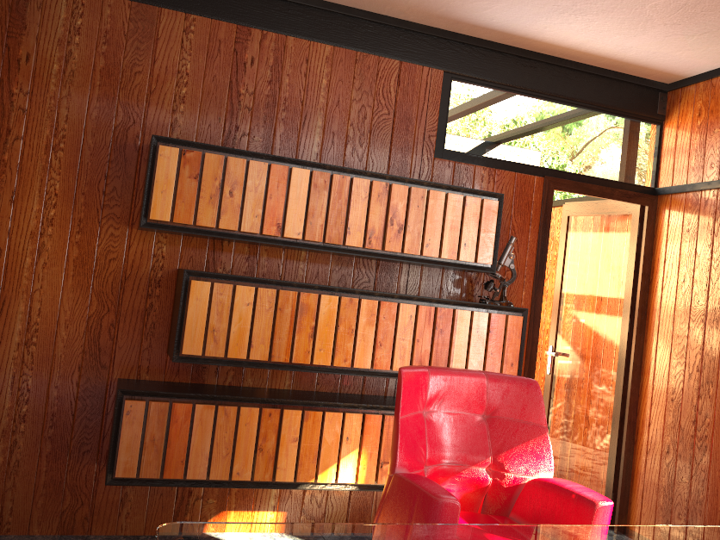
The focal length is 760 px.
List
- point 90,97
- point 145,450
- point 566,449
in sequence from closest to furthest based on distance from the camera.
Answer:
point 145,450 < point 90,97 < point 566,449

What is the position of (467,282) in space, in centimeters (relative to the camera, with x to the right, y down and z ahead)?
(56, 6, 396)

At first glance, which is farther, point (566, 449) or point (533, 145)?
point (566, 449)

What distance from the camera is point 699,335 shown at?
3.88m

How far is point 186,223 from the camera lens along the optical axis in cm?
322

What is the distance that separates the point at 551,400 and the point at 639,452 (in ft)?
2.40

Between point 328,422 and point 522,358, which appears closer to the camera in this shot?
point 328,422

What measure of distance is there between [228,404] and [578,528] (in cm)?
170

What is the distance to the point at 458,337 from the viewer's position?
11.8 feet

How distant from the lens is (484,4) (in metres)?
3.48

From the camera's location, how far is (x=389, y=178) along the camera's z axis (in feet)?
11.5

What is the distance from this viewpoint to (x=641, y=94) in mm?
4268

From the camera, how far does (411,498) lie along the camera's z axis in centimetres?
230

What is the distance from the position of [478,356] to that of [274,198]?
1.22m

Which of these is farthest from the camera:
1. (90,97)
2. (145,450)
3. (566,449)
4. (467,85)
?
(566,449)

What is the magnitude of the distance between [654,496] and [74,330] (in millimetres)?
3057

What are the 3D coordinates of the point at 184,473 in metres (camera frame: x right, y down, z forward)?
(-0.73, 0.85, 3.26)

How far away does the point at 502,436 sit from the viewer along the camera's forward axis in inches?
109

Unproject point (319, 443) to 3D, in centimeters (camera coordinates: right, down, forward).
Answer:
(-18, 77, 344)

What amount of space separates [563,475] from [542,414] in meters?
2.19

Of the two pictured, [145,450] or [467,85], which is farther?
[467,85]

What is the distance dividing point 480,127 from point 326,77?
864mm

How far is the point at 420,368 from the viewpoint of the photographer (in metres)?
2.75
